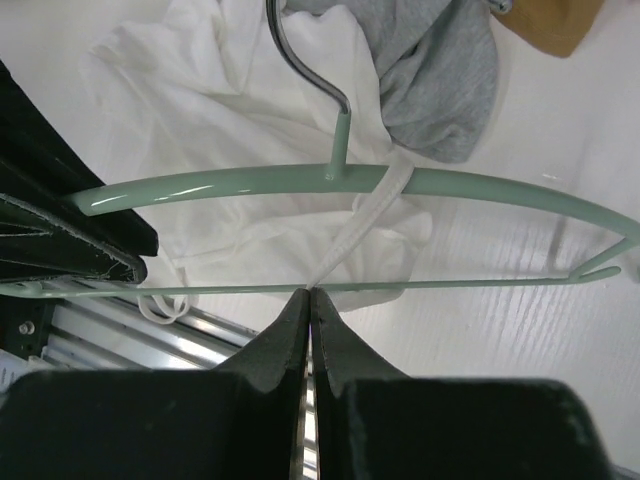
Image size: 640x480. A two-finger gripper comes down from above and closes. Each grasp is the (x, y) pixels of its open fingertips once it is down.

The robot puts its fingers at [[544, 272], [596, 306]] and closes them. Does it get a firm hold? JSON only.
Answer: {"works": false, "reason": "misses"}

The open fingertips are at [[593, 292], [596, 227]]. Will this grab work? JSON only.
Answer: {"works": true}

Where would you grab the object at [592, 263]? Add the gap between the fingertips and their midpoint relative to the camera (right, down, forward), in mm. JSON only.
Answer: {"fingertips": [[570, 252], [613, 273]], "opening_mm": 28, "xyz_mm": [177, 13, 252]}

